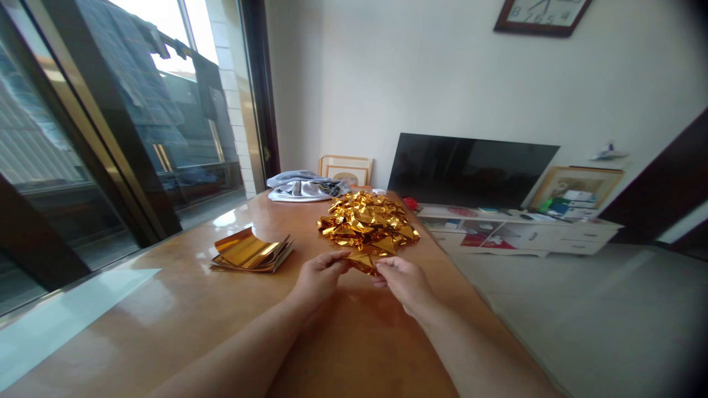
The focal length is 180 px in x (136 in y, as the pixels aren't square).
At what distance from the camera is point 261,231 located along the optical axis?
1727mm

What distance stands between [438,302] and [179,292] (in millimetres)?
463

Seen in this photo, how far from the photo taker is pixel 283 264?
1.466 feet

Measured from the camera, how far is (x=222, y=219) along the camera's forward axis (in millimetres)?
2615

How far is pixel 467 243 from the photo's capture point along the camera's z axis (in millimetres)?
1622

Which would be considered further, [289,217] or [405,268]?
[289,217]

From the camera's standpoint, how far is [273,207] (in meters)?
1.58

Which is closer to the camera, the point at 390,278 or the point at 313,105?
the point at 390,278

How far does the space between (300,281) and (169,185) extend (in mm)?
1211

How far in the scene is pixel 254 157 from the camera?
135.4cm

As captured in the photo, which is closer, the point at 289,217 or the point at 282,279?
the point at 282,279

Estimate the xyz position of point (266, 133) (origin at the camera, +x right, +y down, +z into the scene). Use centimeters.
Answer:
(-64.0, -67.3, 126.3)

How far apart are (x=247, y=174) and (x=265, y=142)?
425mm

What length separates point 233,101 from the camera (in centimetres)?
117.7

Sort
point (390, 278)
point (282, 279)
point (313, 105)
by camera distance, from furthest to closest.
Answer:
point (313, 105) > point (282, 279) > point (390, 278)

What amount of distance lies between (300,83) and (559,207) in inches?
108.55

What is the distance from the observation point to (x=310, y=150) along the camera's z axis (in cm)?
160.8

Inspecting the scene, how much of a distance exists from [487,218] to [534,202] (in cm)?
69.6

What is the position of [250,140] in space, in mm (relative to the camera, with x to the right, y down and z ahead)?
(-754, -605, 1269)

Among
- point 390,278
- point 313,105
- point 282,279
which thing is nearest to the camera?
point 390,278

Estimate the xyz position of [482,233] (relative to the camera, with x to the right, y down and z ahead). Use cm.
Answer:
(124.1, 38.5, 172.6)

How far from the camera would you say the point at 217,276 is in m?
0.39

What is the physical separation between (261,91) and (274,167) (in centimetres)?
64.5
